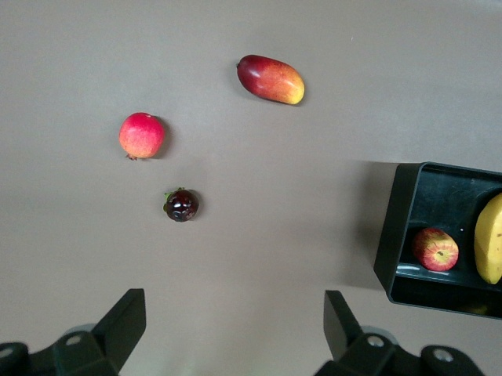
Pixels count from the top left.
Q1. Suppose two copies of the box at 401,226 slid sideways at the same speed in opposite directions. Which way, right or left, is the one that exits the photo last going?
(1) left (2) right
A1. (1)

Q2. If the pinkish-red round fruit at 142,135 started tipping sideways toward the red-and-yellow mango-shaped fruit at 271,78, which side of the pinkish-red round fruit at 142,135, left or right as the camera sees it, would need a brace?
(1) right (2) left
A2. (1)

Q3. To approach the red-and-yellow mango-shaped fruit at 271,78 from the side facing the pinkish-red round fruit at 142,135, do I come in from the right or left, in the camera view?
(1) left (2) right
A3. (1)

